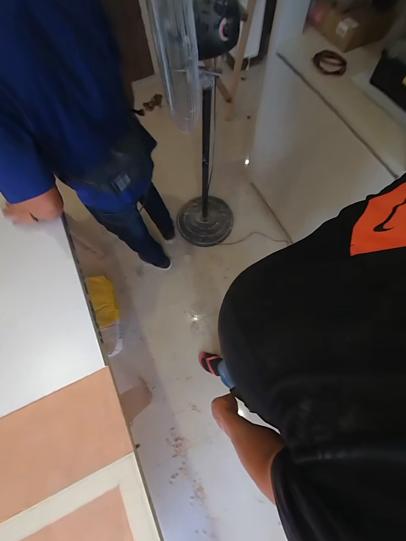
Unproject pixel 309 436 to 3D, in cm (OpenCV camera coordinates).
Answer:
(8.4, 13.1, 17.8)

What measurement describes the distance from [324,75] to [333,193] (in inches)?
27.73

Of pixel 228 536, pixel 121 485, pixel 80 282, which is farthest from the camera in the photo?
pixel 228 536

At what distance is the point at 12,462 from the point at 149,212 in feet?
3.85

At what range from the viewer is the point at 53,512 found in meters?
0.55

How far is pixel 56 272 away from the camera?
75.5 cm

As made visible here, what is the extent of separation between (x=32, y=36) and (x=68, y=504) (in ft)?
3.38

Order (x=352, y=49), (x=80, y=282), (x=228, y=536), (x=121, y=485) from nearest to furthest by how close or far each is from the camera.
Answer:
(x=121, y=485)
(x=80, y=282)
(x=352, y=49)
(x=228, y=536)

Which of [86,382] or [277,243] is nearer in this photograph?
[86,382]

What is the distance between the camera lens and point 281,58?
1068 millimetres

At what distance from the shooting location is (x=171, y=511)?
1108 millimetres

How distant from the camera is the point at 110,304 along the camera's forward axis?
1442 millimetres

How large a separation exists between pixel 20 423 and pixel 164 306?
931 millimetres

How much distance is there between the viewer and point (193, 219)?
1.63 m

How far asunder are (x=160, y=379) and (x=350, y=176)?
5.448 feet

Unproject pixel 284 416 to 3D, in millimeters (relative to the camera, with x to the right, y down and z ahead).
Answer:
(77, 139, 213)

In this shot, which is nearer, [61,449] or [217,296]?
[61,449]

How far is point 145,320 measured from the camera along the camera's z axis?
4.796 feet

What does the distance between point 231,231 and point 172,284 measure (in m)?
0.57

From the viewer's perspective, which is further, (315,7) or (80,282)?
(315,7)

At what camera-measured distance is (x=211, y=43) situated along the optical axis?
75.6cm

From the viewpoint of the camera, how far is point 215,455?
4.032 ft

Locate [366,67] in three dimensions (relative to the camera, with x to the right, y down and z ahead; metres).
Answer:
(0.654, -0.812, 0.898)
